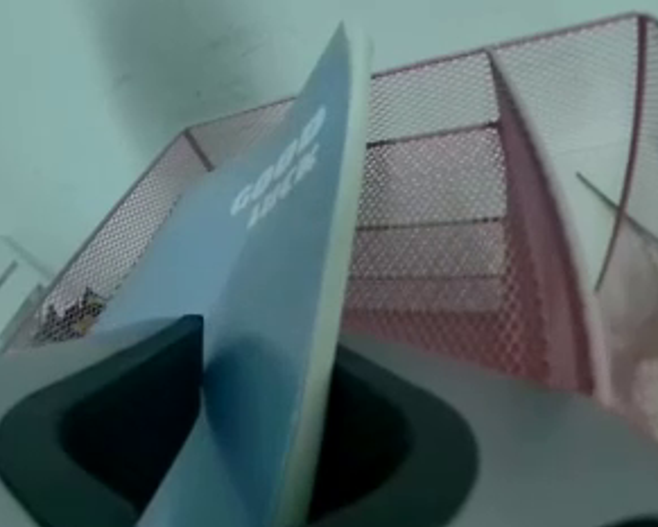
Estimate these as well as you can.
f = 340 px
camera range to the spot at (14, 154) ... 54.6 cm
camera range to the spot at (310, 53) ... 36.0 cm
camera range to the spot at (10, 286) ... 71.9 cm
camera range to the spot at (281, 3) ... 30.7 cm
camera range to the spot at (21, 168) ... 58.4 cm
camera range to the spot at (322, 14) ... 31.7 cm
